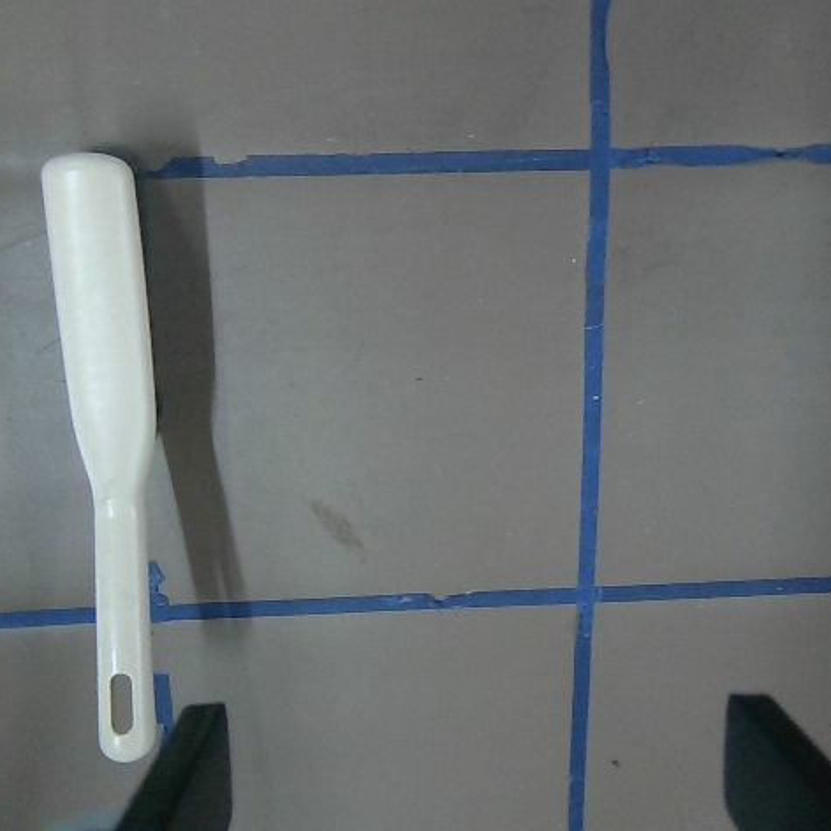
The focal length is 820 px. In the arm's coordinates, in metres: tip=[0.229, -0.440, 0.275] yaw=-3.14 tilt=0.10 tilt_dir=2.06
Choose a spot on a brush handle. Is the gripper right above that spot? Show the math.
Brush handle: at (87, 185)
Going straight down, the gripper lands at: (409, 427)
Gap right in the image: about -0.138 m
Gap up in the image: about 0.122 m
Image right, in the arm's axes = (cos(yaw), sin(yaw)) = (cos(-3.14), sin(-3.14)) = (-1.000, -0.002)
Image up, in the arm's axes = (-sin(yaw), cos(yaw)) = (0.002, -1.000)
Move = gap right * image right + gap up * image up = -0.138 * (-1.000, -0.002) + 0.122 * (0.002, -1.000) = (0.138, -0.122) m
New position = tip + move = (0.229, -0.440) + (0.138, -0.122) = (0.367, -0.562) m
Distance to move = sqrt(0.138^2 + (-0.122)^2) = 0.184 m
Lined up (within 0.02 m)? 0.184 >= 0.02, so no
